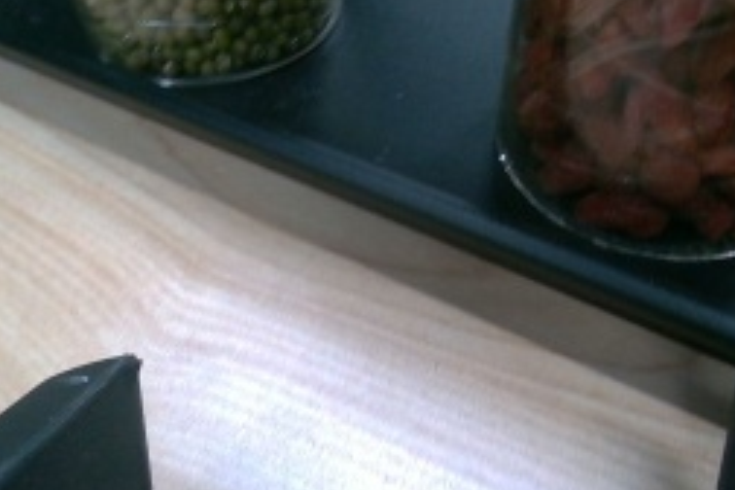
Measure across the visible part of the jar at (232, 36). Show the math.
Physical span ≈ 5.4 cm
Opposite edges: (91, 36), (325, 36)
Apparent span = 325 - 91 = 234 px
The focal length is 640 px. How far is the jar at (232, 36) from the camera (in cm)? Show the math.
Distance = focal length * physical span / apparent span = 640 * 5.4 / 234 = 14.8 cm
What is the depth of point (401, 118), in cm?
14.0
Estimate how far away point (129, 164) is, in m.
0.152
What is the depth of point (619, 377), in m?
0.116
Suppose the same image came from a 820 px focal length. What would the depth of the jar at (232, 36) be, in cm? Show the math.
Distance = focal length * physical span / apparent span = 820 * 5.4 / 234 = 18.9 cm
